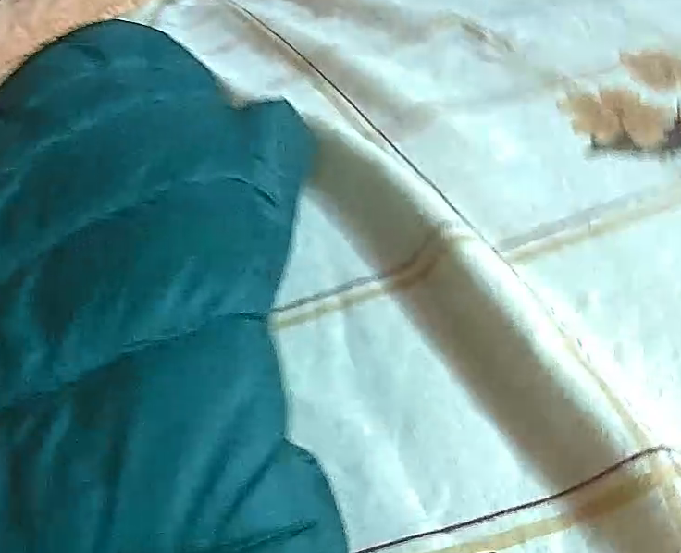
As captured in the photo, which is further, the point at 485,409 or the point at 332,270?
the point at 332,270

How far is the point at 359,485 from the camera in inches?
6.12

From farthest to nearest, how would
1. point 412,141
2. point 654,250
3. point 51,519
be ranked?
point 412,141, point 654,250, point 51,519

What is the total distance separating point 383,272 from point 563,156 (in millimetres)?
101

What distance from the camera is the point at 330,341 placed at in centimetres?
19.4

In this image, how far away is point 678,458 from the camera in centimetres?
13.1

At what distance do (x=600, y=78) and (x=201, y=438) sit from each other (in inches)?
10.75

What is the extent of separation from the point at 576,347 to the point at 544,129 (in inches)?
4.95

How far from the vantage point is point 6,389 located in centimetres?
12.9

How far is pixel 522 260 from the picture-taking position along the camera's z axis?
0.200 m

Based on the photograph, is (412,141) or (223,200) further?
(412,141)

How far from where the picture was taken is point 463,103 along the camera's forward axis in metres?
0.275

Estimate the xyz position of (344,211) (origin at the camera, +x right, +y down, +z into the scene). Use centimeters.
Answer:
(0.2, -2.7, 23.5)

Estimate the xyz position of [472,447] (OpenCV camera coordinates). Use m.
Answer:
(0.039, 0.047, 0.156)

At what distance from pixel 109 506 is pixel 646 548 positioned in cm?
13.5

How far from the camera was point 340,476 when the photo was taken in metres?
0.159

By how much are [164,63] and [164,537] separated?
0.566 feet

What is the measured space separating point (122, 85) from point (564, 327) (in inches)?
6.58

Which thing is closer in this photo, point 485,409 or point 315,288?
point 485,409

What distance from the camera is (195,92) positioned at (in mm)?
191

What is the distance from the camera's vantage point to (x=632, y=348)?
16.7 centimetres

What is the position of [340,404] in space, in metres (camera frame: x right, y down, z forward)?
(0.001, 0.040, 0.176)

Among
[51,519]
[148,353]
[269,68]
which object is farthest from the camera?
[269,68]
